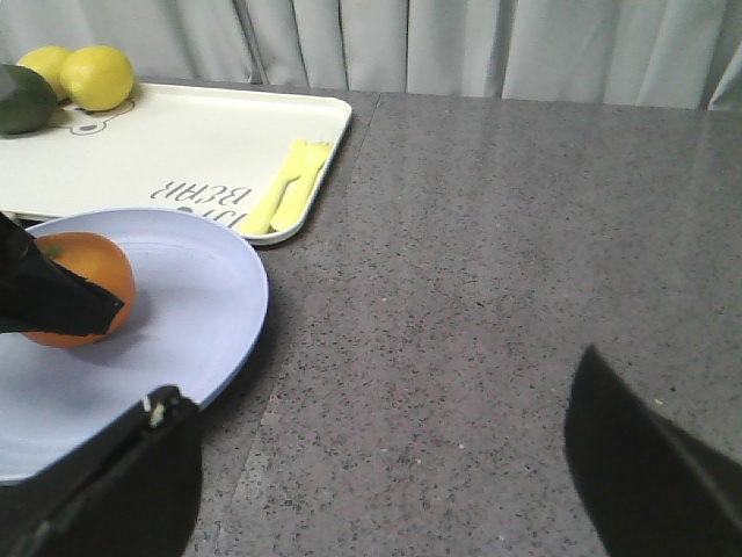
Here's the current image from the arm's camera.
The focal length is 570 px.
Which way is the plate seen at (189, 333) from the gripper, left or right? -> Left.
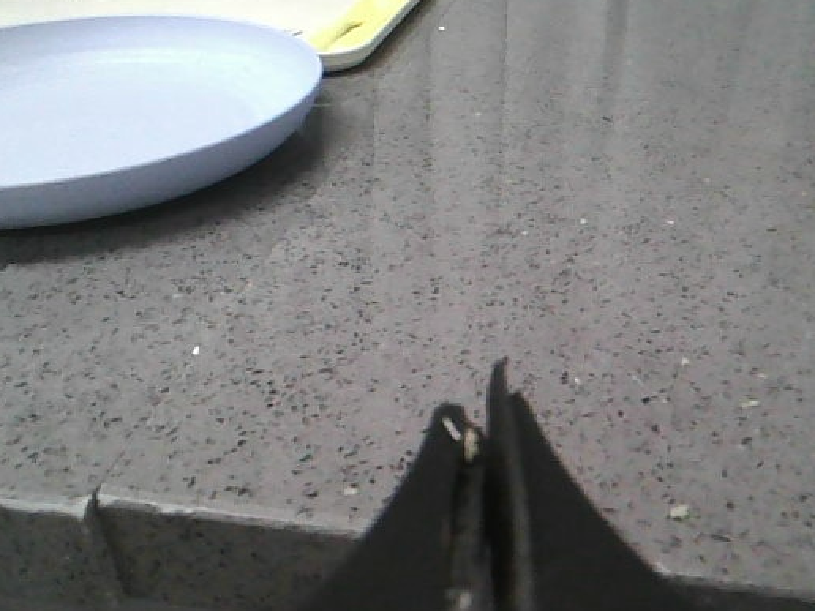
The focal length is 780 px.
Which way is the plate seen at (103, 116) from the gripper, left or right? -> Left.
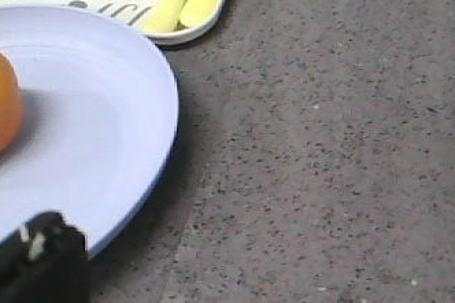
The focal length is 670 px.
Which way is the plate seen at (87, 156) from the gripper, left or right? -> Left.
